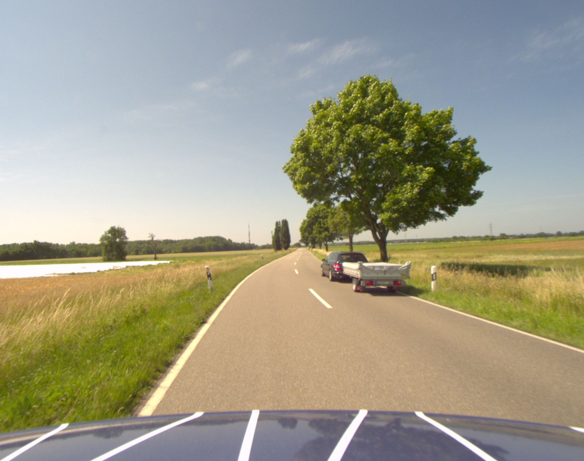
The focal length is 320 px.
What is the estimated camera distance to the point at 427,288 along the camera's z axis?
8.99 metres

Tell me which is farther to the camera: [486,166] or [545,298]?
[486,166]

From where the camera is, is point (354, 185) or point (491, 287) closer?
point (491, 287)

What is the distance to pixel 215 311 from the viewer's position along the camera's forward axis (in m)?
8.17

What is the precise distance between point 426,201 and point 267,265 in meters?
17.1

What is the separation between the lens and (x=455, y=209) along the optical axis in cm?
2186

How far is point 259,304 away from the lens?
9.29 m

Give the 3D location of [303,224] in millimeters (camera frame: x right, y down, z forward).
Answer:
(2306, -1326, 76553)

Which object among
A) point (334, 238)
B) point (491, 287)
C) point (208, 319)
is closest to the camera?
point (208, 319)

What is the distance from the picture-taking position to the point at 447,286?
12138 millimetres

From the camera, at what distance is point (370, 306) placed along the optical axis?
9.30 meters

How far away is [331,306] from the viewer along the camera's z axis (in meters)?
9.23

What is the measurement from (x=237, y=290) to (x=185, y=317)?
5.77m

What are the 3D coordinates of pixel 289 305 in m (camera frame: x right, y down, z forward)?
(-0.12, 2.23, 9.37)

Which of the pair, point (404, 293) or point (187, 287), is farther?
point (187, 287)

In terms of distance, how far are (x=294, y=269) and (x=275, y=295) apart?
13503 millimetres

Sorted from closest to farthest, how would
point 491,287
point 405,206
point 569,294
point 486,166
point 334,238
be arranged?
point 569,294, point 491,287, point 405,206, point 486,166, point 334,238

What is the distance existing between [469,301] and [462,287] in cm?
229

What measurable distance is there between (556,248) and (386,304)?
60.6m

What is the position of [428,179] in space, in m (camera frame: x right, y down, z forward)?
(6.78, -2.50, 17.27)

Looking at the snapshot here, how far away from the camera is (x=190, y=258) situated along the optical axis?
3039 inches

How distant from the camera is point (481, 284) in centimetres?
1265

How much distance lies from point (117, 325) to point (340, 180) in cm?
1704
